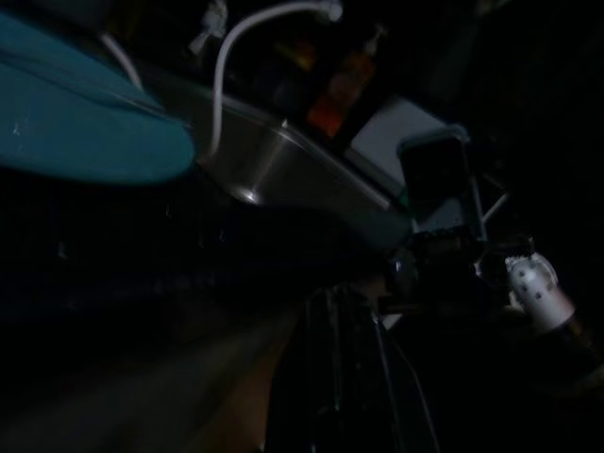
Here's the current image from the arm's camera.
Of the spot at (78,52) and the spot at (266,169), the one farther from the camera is the spot at (266,169).
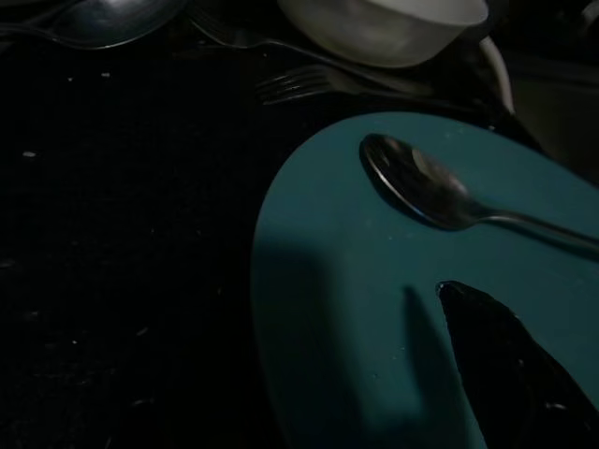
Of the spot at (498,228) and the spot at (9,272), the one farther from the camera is the spot at (498,228).
